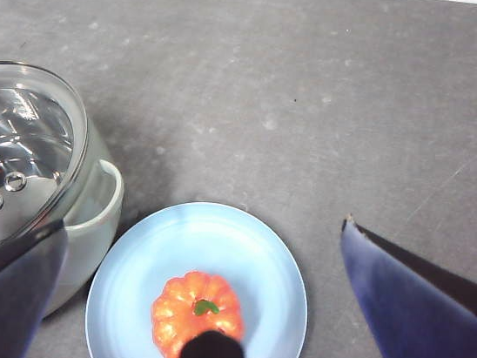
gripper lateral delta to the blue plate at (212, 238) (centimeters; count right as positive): 0.8
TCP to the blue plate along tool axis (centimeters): 23.6
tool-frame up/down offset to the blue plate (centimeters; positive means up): -15.9
